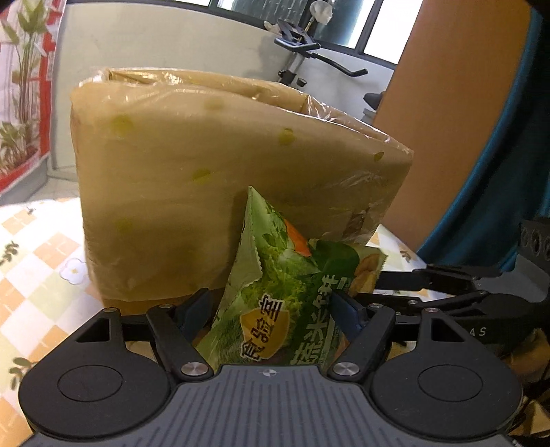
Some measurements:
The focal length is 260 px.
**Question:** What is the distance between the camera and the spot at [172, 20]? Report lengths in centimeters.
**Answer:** The spot at [172, 20] lies at roughly 101.1 cm from the camera.

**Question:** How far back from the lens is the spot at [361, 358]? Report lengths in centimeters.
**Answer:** Looking through the camera, the spot at [361, 358] is about 6.4 cm away.

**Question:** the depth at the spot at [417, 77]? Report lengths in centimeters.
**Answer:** Relative to the camera, the spot at [417, 77] sits at a depth of 48.3 cm.

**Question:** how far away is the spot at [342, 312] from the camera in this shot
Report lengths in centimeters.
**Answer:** From the viewpoint of this photo, the spot at [342, 312] is 11.3 cm away.

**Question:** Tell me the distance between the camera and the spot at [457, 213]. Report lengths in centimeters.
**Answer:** The range from the camera to the spot at [457, 213] is 45.9 cm.

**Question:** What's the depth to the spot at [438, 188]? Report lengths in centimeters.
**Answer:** The camera depth at the spot at [438, 188] is 50.3 cm.

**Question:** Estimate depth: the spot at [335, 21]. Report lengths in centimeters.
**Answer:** The camera sees the spot at [335, 21] at a depth of 138.6 cm.

